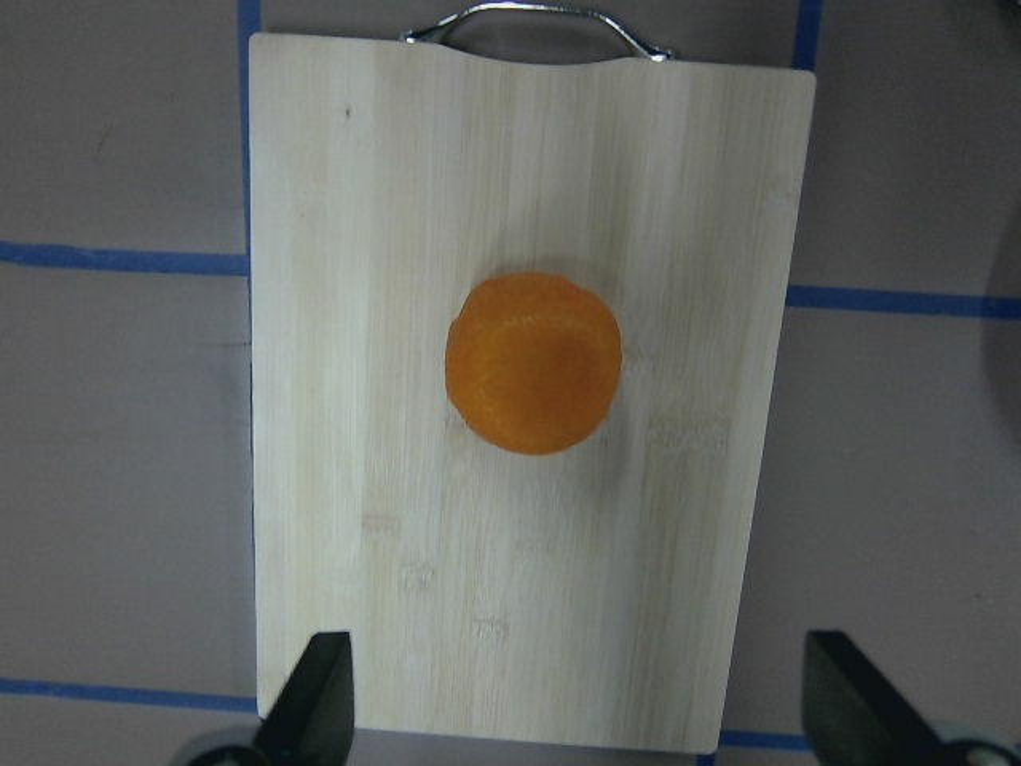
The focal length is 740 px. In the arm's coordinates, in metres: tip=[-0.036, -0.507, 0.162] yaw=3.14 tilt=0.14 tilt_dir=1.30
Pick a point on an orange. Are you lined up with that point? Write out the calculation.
Orange: at (533, 342)
Where the gripper would land: (556, 427)
Offset right in the picture ≈ -0.010 m
Offset up in the picture ≈ 0.048 m
Picture right, in the arm's axes = (cos(yaw), sin(yaw)) = (cos(3.14), sin(3.14)) = (-1.000, 0.002)
Picture up, in the arm's axes = (-sin(yaw), cos(yaw)) = (-0.002, -1.000)
Move = offset right × picture right + offset up × picture up = -0.010 × (-1.000, 0.002) + 0.048 × (-0.002, -1.000) = (0.010, -0.048) m
New position = tip + move = (-0.036, -0.507) + (0.010, -0.048) = (-0.026, -0.555) m
Distance to move = √(0.010² + (-0.048)²) = 0.049 m
Lined up (within 0.02 m)? 0.049 ≥ 0.02, so no
